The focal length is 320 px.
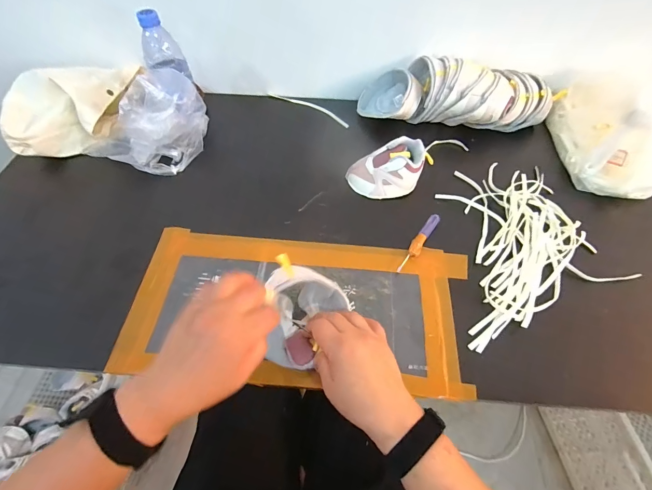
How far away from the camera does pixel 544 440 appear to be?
3.239ft

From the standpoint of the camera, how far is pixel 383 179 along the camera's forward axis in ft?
1.728

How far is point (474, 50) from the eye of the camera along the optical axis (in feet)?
2.427

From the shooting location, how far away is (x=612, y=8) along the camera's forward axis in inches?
25.44

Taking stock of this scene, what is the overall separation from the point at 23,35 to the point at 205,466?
40.49 inches

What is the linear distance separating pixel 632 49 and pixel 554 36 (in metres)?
0.146

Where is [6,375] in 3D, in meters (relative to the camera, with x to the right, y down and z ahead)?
(-0.920, 0.375, 0.916)

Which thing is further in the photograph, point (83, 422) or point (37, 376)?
point (37, 376)

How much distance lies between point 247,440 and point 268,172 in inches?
22.96

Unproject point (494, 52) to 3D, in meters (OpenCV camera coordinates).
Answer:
(0.386, -0.442, 0.731)

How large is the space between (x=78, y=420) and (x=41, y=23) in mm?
997

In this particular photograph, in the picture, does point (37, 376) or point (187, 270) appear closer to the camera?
point (187, 270)

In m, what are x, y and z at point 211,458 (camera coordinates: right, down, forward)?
(-0.183, 0.343, 0.512)

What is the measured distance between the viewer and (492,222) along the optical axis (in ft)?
1.669

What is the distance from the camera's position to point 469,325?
424 mm

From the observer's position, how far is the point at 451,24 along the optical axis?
2.612 ft

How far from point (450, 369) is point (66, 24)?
3.903ft

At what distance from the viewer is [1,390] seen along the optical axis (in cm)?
90.5

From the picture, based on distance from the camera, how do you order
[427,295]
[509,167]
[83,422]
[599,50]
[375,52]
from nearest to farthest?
1. [83,422]
2. [427,295]
3. [509,167]
4. [599,50]
5. [375,52]

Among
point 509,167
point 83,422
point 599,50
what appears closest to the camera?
point 83,422

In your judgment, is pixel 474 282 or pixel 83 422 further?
pixel 474 282

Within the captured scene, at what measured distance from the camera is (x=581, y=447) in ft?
3.148

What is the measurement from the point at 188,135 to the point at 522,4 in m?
0.805
